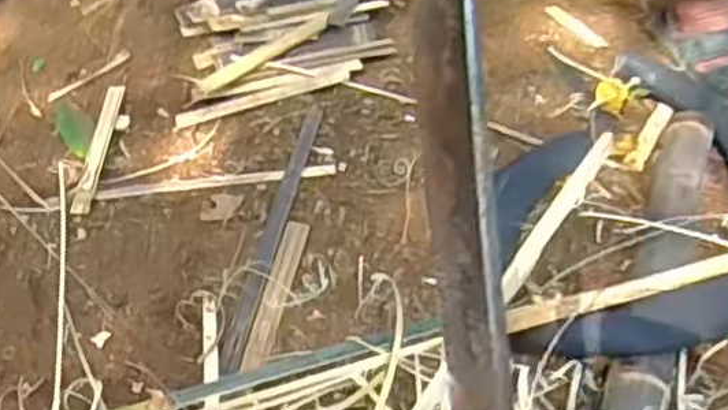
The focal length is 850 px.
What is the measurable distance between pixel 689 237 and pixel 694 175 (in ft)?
0.419

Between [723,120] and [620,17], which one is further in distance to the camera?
[620,17]

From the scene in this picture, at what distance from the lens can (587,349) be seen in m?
0.988

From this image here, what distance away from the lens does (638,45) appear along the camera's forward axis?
5.056 feet

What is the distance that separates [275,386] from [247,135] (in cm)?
38.8

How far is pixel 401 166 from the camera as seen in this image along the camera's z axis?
1197 mm

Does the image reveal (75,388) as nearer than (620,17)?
Yes

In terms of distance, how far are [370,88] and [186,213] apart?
0.342 metres

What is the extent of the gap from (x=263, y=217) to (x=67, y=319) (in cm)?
28.2

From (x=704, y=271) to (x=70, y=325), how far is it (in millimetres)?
743

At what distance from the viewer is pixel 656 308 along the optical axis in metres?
1.050

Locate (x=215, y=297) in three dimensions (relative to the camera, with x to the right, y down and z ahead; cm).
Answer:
(-18.3, 11.3, 102.3)

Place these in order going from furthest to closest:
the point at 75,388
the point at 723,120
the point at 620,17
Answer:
the point at 620,17
the point at 723,120
the point at 75,388

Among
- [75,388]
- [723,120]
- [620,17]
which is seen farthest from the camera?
[620,17]

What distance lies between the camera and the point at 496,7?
1593 mm

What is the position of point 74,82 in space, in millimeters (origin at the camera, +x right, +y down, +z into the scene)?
(-447, -191, 1267)

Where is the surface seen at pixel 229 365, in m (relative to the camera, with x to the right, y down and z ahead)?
(-0.157, 0.187, 0.970)

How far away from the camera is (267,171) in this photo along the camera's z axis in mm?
1148

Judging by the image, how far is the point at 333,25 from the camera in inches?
51.52

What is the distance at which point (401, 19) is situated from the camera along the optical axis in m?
1.435

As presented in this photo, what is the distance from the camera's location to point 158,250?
1060 millimetres

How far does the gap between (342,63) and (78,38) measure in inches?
17.45

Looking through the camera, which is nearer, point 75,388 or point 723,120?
point 75,388
